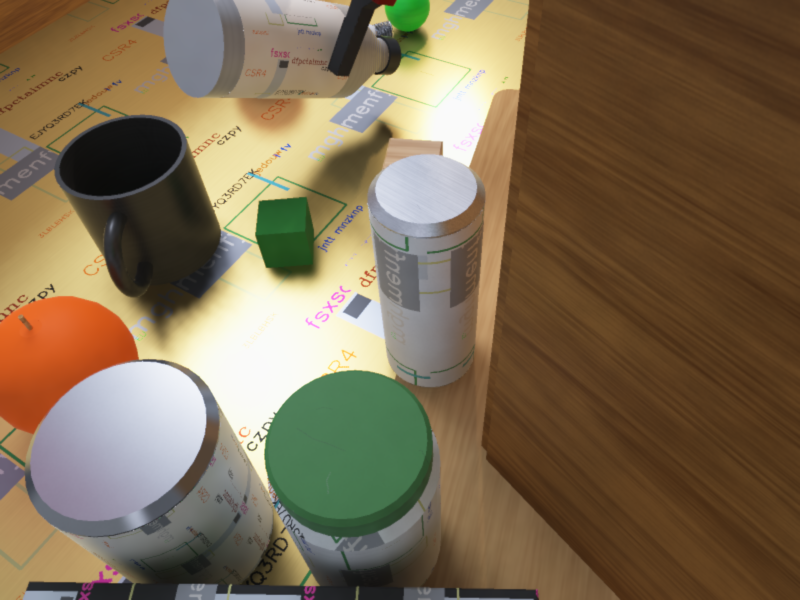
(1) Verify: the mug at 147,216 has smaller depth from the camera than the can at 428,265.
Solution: No.
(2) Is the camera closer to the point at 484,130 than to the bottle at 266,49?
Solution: No.
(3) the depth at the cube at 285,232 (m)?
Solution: 0.417 meters.
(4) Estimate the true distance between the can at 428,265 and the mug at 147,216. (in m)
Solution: 0.200 meters.
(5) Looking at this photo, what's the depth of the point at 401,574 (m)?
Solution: 0.269 meters.
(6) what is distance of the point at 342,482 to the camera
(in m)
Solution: 0.226 meters.
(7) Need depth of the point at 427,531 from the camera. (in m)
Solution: 0.258 meters.
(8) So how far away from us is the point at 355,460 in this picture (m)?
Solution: 0.230 meters.
